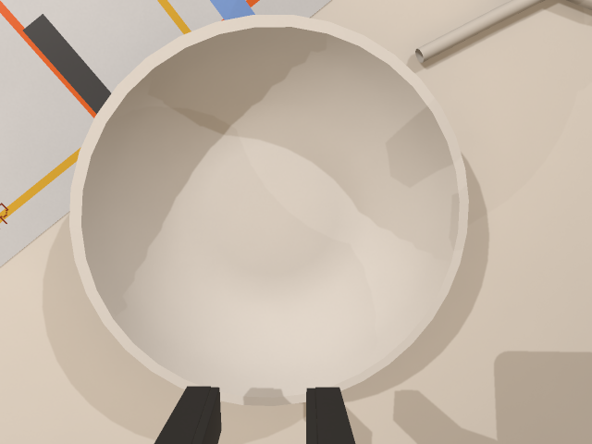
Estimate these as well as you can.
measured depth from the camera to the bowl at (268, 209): 15.0cm.
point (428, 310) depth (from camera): 13.9cm.
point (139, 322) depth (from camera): 13.2cm.
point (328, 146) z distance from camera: 14.8cm.
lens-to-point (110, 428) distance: 16.4cm.
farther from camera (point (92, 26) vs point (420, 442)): Point (420, 442).
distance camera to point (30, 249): 14.6cm.
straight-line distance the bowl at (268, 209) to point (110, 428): 10.1cm.
